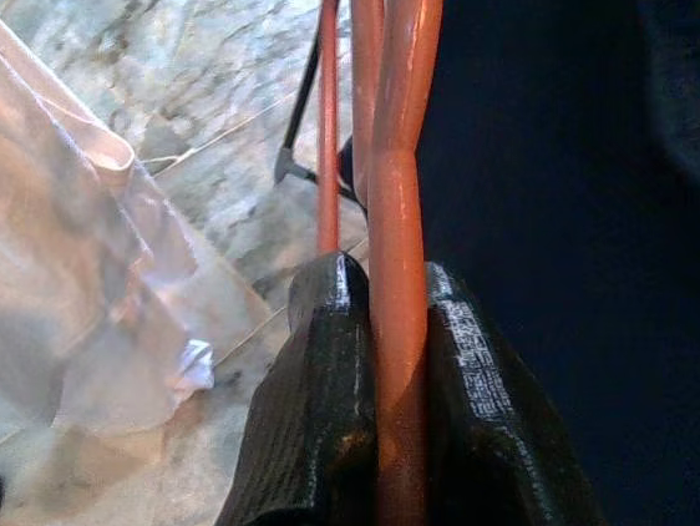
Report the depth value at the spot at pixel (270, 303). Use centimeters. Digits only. 77.7
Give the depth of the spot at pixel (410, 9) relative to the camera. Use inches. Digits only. 2.9
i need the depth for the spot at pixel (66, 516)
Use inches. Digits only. 24.4
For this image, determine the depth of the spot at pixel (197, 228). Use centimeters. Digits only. 80.7
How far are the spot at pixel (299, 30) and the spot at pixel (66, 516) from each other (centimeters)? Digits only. 92.0
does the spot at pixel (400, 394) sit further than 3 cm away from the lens Yes
